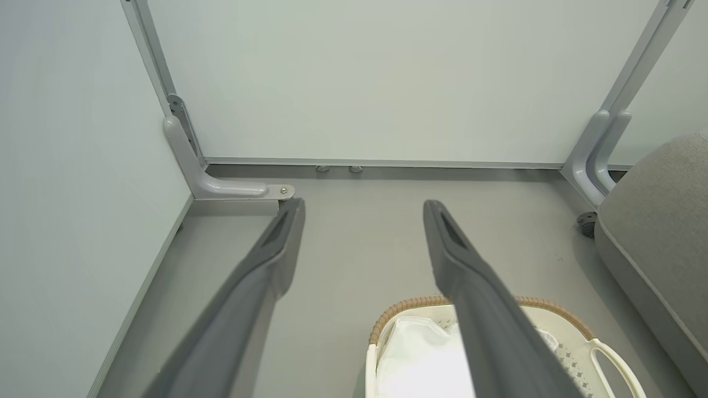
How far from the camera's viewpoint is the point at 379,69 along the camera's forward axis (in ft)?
1.933

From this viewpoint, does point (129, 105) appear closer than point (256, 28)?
Yes

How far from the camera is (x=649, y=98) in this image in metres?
0.657

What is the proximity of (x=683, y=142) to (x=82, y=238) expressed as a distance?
2.855 ft

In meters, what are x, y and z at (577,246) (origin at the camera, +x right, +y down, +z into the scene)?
(0.512, 0.110, 0.669)

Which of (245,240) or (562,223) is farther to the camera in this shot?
(562,223)

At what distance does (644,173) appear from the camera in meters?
0.490

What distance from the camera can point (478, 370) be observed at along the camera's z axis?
0.215ft

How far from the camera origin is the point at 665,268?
1.449ft

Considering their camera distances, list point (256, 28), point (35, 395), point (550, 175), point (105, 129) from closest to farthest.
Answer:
point (35, 395), point (105, 129), point (256, 28), point (550, 175)

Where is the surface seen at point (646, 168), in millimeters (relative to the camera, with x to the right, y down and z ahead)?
(505, -53, 490)

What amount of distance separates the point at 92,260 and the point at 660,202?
2.699ft

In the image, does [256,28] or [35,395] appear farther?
[256,28]

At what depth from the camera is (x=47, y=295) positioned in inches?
11.79

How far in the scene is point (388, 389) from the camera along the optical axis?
0.391m

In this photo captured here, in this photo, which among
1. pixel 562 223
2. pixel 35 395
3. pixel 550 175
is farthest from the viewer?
pixel 550 175

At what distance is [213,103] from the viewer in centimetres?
62.1

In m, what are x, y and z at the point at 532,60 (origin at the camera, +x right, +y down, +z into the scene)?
(0.365, -0.283, 0.588)

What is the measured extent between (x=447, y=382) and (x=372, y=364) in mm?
162

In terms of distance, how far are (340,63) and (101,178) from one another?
0.434 m

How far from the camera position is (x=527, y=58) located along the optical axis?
584 millimetres

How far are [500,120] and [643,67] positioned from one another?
0.317 meters

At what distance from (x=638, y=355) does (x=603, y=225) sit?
23.3 cm
